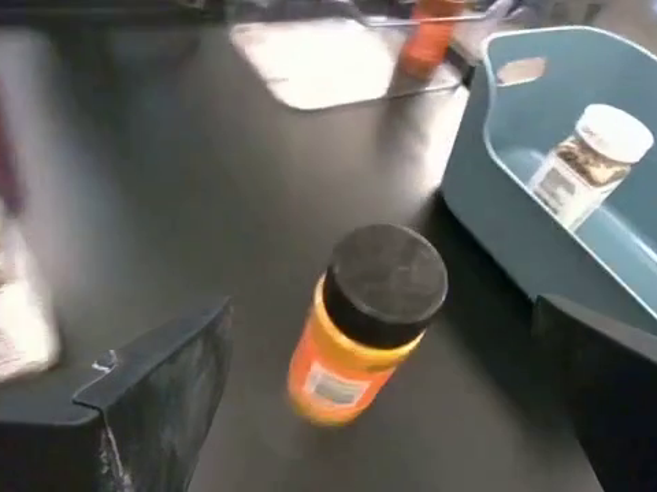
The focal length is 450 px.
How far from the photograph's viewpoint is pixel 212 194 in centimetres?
31.5

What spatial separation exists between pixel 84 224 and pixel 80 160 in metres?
0.059

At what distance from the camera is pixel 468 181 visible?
0.309 meters

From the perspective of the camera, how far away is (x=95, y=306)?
0.248m

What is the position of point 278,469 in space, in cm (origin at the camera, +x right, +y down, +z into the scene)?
(-2.3, 10.7, 21.4)

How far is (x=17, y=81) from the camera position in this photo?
34.7 centimetres

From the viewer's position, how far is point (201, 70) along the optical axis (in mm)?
404

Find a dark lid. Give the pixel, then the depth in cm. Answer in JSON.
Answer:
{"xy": [368, 321], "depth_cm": 15.1}

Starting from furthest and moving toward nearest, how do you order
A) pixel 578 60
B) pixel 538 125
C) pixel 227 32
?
pixel 227 32, pixel 538 125, pixel 578 60

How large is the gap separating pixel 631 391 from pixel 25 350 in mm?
223

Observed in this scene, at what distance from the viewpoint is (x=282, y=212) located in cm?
31.8

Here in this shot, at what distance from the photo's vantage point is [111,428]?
0.199ft

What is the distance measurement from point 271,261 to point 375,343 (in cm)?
14.2

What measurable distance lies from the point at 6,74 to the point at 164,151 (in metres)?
0.141

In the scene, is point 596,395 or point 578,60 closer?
point 596,395

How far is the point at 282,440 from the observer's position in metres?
0.223

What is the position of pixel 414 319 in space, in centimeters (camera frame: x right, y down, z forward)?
(2.9, 2.5, 14.9)

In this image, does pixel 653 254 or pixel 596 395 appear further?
pixel 653 254
